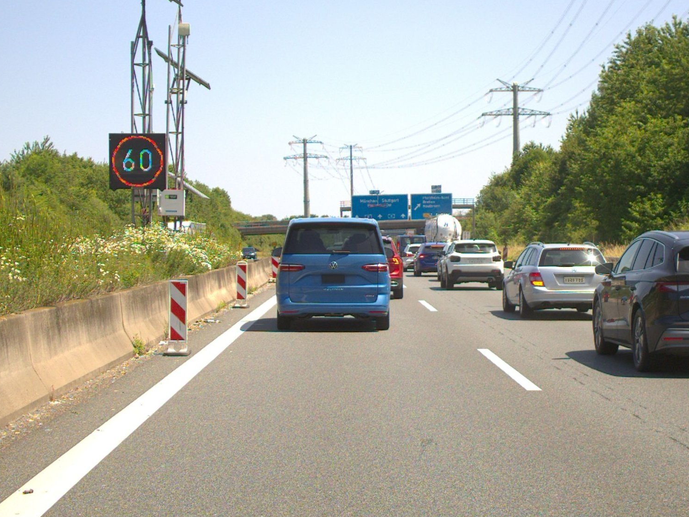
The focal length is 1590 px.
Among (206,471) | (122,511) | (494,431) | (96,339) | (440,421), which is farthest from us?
(96,339)

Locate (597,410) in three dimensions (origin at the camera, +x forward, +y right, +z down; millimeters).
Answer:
(14054, 2244, 1338)

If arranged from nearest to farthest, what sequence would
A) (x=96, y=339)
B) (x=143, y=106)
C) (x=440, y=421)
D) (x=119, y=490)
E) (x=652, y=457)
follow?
(x=119, y=490), (x=652, y=457), (x=440, y=421), (x=96, y=339), (x=143, y=106)

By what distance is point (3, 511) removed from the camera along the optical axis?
8.89 metres

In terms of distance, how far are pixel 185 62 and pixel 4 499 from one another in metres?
28.9

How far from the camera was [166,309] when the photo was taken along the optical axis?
77.9ft

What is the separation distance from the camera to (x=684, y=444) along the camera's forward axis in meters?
11.8

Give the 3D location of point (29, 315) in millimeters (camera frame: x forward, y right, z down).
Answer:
(14675, -2899, 522)

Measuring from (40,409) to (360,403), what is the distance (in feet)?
10.1

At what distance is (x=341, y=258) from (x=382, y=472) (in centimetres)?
1538

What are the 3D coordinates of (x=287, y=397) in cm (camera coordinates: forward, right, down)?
(1522, -55, 132)

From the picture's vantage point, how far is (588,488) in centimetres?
975

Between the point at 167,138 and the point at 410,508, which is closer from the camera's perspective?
the point at 410,508

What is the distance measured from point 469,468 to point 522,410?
146 inches

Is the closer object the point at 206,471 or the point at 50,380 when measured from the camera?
the point at 206,471

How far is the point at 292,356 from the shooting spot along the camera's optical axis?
20.7m

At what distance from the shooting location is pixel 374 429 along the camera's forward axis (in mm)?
12840

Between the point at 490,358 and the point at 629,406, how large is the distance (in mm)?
5844

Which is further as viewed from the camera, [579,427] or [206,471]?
[579,427]

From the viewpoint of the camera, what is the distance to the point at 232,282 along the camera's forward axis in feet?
120

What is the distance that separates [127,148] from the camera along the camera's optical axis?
3164cm

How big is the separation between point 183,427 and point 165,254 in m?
17.0

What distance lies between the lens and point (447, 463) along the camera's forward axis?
1077cm
